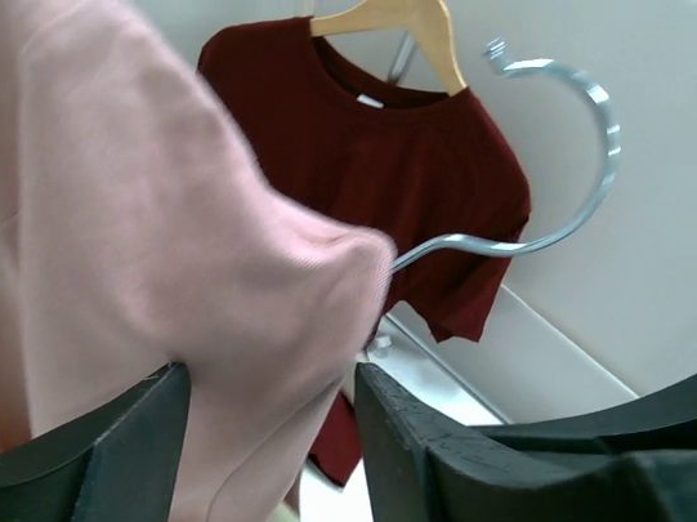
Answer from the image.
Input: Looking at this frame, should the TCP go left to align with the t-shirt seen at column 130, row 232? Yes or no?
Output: Yes
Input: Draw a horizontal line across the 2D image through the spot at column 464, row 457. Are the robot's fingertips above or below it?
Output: Above
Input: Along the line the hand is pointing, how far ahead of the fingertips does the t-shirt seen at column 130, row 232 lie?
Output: Approx. 2.3cm
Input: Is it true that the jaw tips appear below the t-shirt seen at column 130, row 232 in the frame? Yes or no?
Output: Yes
